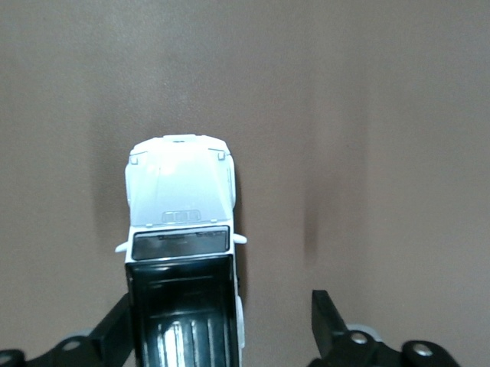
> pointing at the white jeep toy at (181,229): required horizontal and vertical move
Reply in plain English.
Roughly 0.019m left and 0.046m up.
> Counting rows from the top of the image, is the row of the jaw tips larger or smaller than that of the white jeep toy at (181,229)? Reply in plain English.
The row number is larger for the jaw tips.
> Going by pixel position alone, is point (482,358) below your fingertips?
Yes.
